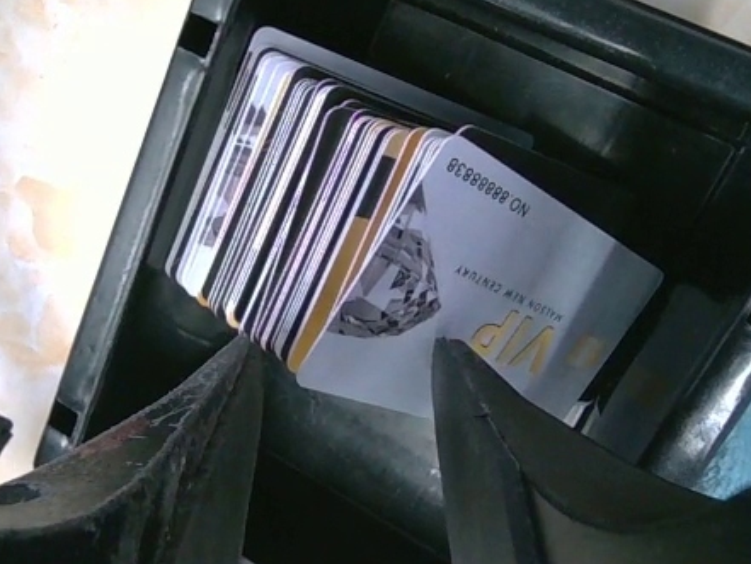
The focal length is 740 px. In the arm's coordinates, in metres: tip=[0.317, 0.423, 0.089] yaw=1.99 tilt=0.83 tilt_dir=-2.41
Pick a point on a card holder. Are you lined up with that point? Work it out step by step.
Card holder: pixel (620, 94)
Spot straight below the gripper: (348, 350)
Gap right in the picture ≈ 0.051 m
Gap up in the picture ≈ 0.056 m
Picture right, in the arm's axes = (cos(yaw), sin(yaw)) = (cos(1.99), sin(1.99)) = (-0.407, 0.913)
Picture up, in the arm's axes = (-sin(yaw), cos(yaw)) = (-0.913, -0.407)
Move = gap right · picture right + gap up · picture up = 0.051 · (-0.407, 0.913) + 0.056 · (-0.913, -0.407) = (-0.072, 0.024) m
New position = tip + move = (0.317, 0.423) + (-0.072, 0.024) = (0.245, 0.447) m
Length of the move = √((-0.072)² + 0.024²) = 0.076 m
Lined up (within 0.02 m)? 0.076 ≥ 0.02, so no
